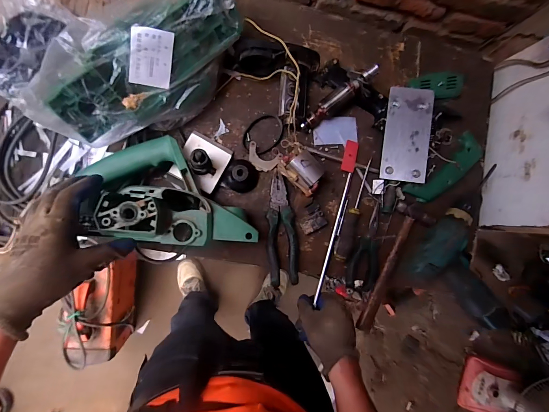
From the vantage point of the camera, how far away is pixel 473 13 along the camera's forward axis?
0.73 metres

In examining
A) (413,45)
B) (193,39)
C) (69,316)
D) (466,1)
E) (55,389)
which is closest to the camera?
(193,39)

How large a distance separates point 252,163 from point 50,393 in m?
1.42

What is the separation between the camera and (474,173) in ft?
1.88

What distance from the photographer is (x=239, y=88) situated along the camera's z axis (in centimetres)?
52.4

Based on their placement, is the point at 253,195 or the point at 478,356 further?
the point at 478,356

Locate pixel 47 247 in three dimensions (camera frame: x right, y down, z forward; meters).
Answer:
(-0.236, 0.044, 0.310)

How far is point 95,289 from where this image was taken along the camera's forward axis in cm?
98.8

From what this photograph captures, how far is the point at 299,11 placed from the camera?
0.54m

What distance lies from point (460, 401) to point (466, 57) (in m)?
1.48

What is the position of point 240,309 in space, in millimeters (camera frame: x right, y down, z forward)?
(-143, 432, 1243)

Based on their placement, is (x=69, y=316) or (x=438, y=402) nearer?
(x=69, y=316)

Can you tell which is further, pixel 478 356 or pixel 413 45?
pixel 478 356

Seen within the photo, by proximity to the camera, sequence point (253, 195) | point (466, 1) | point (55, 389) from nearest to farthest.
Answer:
point (253, 195), point (466, 1), point (55, 389)

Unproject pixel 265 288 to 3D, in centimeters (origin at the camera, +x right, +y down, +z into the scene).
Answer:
(-4.0, 35.2, 128.1)

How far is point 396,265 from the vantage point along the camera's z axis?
20.84 inches

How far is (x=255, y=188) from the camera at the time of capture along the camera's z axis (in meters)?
0.52

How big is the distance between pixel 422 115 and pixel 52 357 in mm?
1553

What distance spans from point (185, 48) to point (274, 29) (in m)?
0.20

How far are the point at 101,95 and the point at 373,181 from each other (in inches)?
17.45

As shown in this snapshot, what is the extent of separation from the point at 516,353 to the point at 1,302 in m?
1.85

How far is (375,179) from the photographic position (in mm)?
536

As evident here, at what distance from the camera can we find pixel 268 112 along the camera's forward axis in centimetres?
52.4
